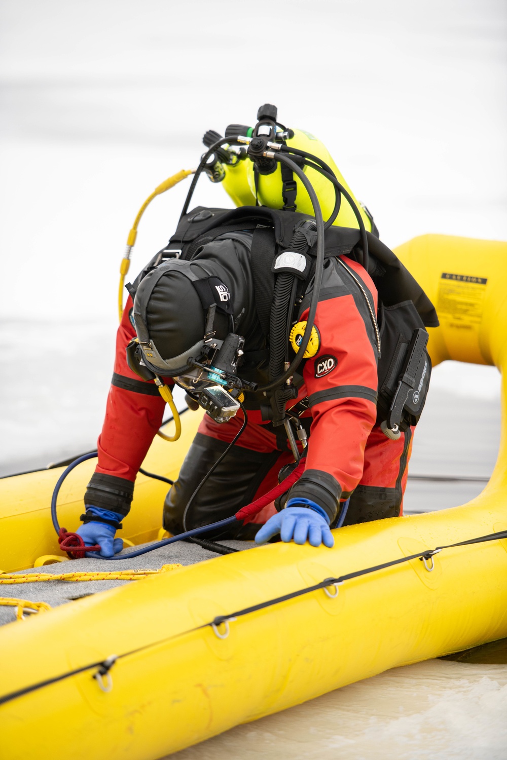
Where along the depth axis is the black regulator hose at (318,274), counting from the camera (m)?
2.45
Distance of the blue latex glove at (298,526) from the lens (m)?
2.39
Range to the spot at pixel (157,342) (m)?
2.47
How far is the black bcd harness from me, looking through this camera (m)?
2.65
which one is more distant the full face mask or the spot at pixel (204,465)
spot at pixel (204,465)
Where along the depth axis is the blue hose at (158,542), counting from the camera (m)?
2.79
Say whether the yellow low pressure hose at (120,290) is located less than 5 m from the camera that shot this.
Yep.
